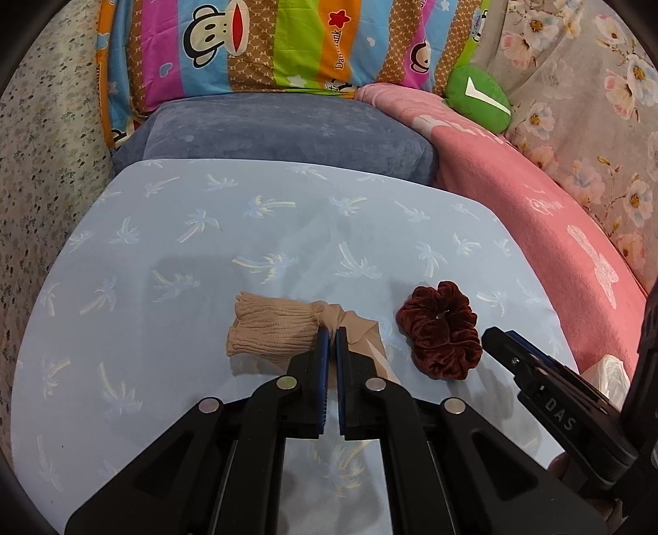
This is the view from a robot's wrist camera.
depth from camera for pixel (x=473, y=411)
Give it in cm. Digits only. 5.9
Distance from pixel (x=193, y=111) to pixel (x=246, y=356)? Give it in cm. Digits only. 57.1
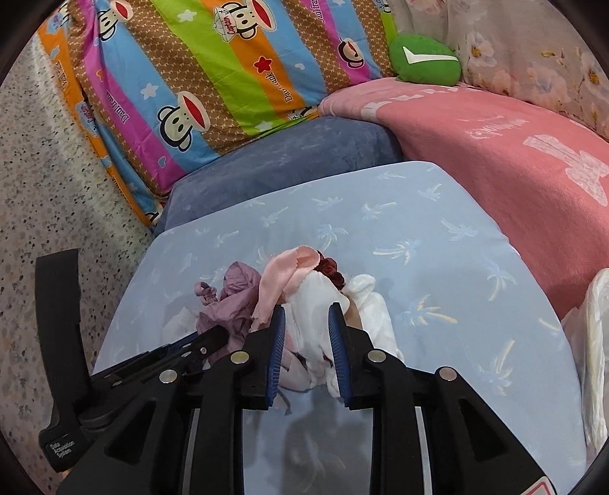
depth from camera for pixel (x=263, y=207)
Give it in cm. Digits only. 41.7
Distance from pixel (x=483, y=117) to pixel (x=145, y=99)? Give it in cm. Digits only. 101.5
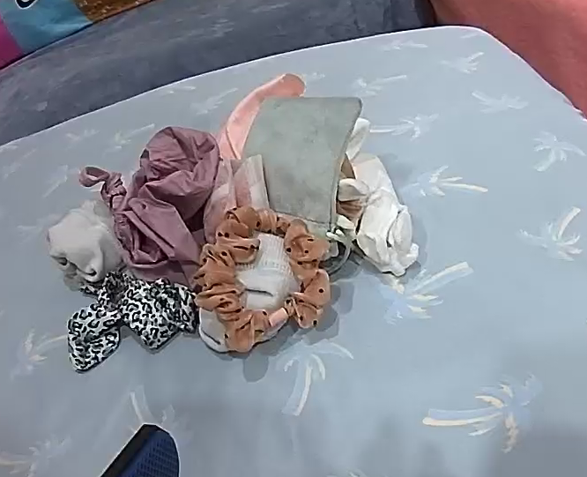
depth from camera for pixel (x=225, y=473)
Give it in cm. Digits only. 24.2
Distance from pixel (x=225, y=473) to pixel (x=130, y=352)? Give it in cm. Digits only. 10.8
